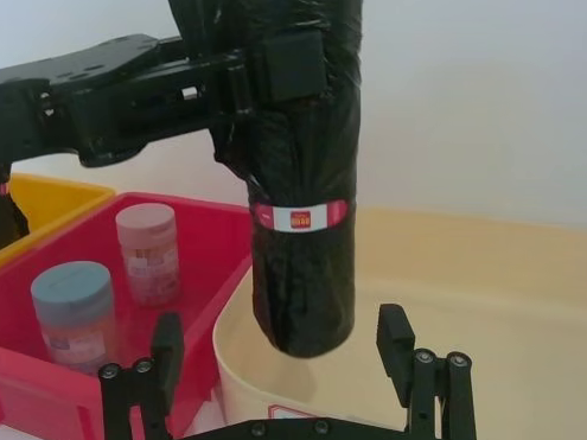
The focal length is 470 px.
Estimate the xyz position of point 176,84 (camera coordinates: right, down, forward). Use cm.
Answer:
(-3.4, -4.0, 13.4)

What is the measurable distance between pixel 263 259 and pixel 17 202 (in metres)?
0.44

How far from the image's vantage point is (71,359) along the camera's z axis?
293 mm

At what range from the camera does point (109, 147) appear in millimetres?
135

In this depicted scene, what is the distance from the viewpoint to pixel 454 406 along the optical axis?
5.44 inches

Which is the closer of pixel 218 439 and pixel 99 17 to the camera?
pixel 218 439

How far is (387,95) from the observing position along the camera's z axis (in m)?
0.46

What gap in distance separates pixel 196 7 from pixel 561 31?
1.216 feet

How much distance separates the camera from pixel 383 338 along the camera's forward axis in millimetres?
169

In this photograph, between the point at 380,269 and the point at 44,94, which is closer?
the point at 44,94

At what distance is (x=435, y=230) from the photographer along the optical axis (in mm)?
428

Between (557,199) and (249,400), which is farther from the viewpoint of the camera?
(557,199)

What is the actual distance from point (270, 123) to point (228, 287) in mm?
188

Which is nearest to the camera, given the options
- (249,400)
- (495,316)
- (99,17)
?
(249,400)

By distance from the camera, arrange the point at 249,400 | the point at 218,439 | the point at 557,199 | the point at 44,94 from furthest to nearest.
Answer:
the point at 557,199, the point at 249,400, the point at 44,94, the point at 218,439

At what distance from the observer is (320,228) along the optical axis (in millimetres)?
176

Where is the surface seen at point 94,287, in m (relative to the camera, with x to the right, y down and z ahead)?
(-0.128, 0.043, 0.290)

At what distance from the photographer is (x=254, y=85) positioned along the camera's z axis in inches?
5.58

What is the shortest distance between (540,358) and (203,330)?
26.6cm

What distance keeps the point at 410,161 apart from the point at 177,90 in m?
0.38

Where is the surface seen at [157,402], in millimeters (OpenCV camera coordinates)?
(-41, 54, 136)

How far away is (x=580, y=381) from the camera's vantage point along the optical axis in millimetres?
354

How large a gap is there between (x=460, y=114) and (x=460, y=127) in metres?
0.01
